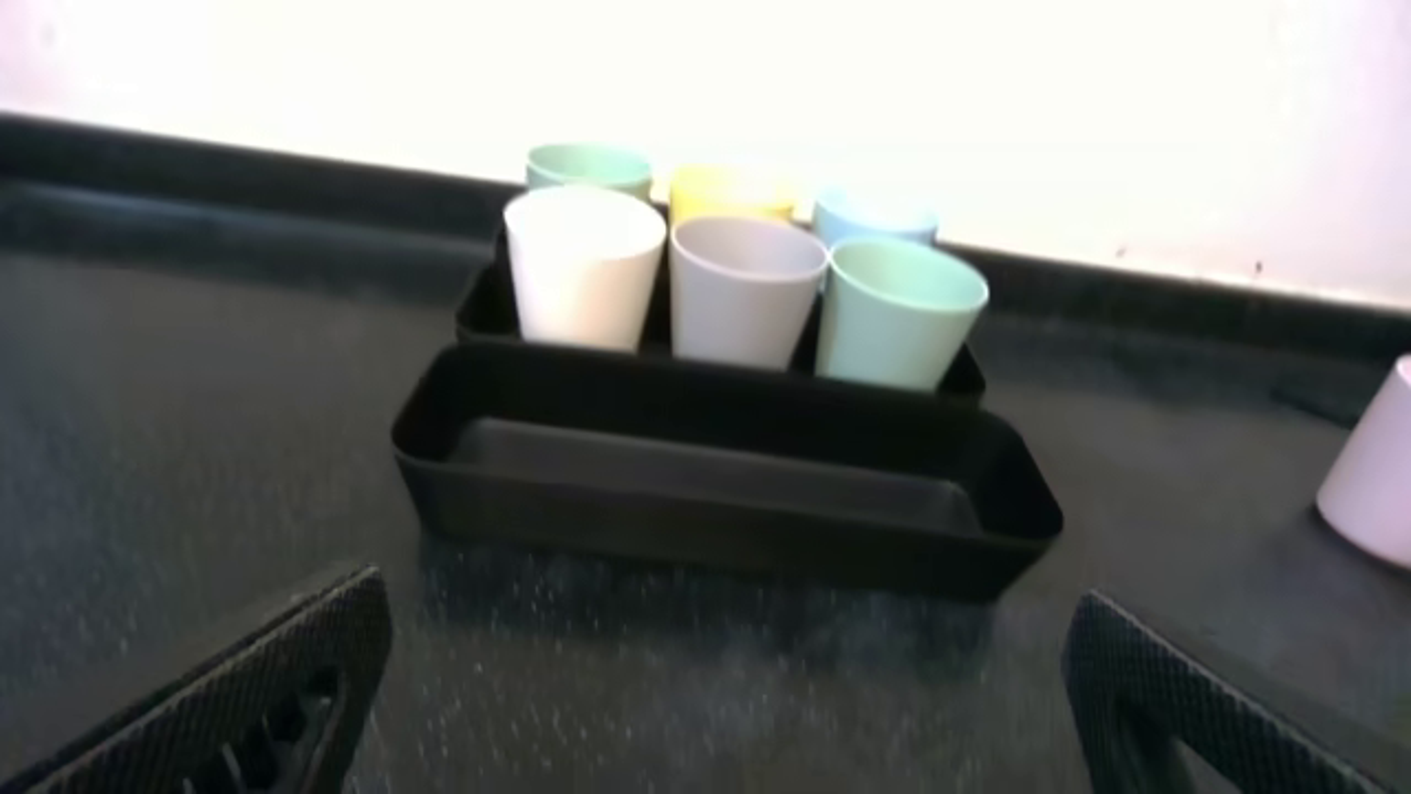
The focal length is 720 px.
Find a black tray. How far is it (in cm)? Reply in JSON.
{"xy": [677, 462], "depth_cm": 33.8}
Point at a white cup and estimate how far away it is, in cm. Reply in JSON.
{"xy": [585, 232], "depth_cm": 35.6}
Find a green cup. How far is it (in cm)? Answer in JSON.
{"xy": [894, 340], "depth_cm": 32.4}
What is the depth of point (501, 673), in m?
0.24
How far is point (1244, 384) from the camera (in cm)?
49.1
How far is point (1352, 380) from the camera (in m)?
0.51
